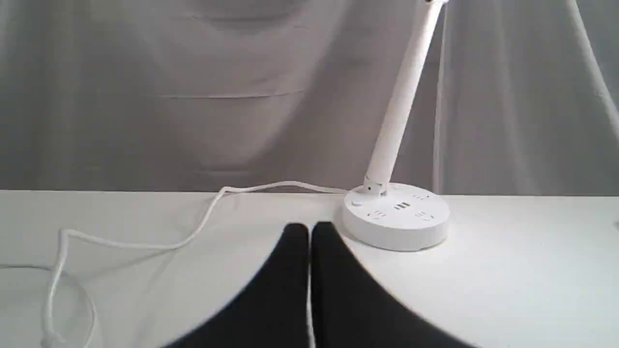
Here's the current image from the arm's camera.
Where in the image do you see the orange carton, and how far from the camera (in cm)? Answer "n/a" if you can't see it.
n/a

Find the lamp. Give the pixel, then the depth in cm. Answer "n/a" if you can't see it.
column 396, row 218, 56 centimeters

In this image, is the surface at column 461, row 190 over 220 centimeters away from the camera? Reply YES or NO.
NO.

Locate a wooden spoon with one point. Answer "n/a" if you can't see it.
n/a

